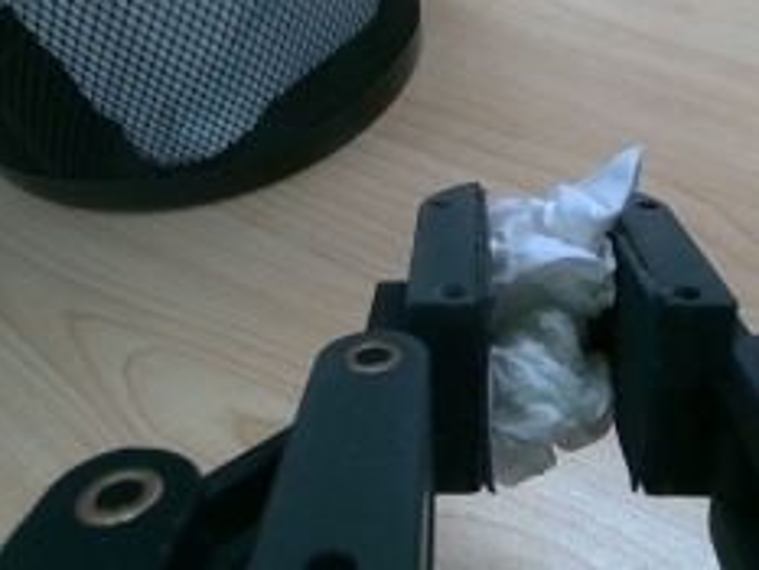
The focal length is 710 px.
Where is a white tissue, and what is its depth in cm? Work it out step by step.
Position in the image: (548, 232)
Edges: (532, 474), (565, 186)
Apparent size = sqrt((565 - 532)^2 + (474 - 186)^2) = 290 px
Physical size: about 4.0 cm
Depth = focal length * physical size / apparent size = 710 * 4.0 / 290 = 9.8 cm
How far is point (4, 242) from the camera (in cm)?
24.0
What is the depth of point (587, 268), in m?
0.092
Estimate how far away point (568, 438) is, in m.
0.090
